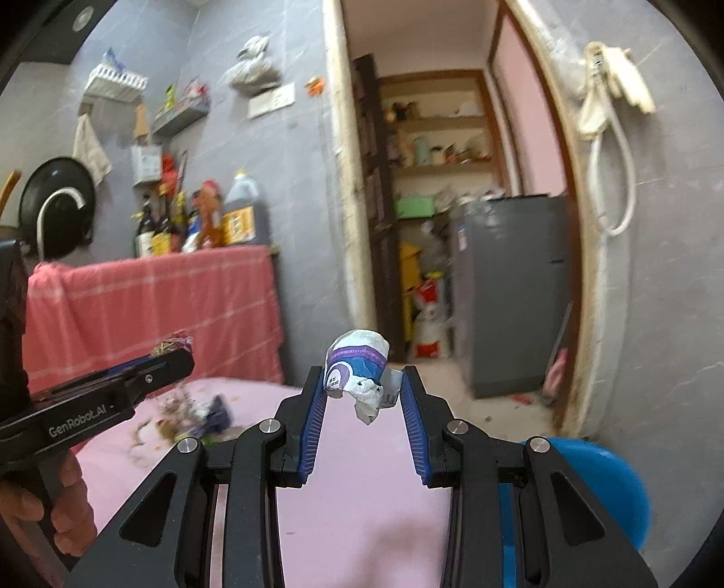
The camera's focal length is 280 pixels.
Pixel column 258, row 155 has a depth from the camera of 761 millimeters.
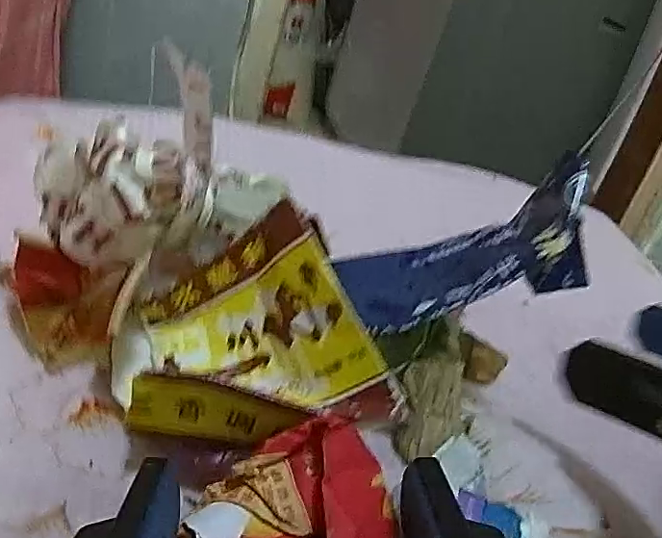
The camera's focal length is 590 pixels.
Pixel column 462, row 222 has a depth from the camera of 301 millimeters.
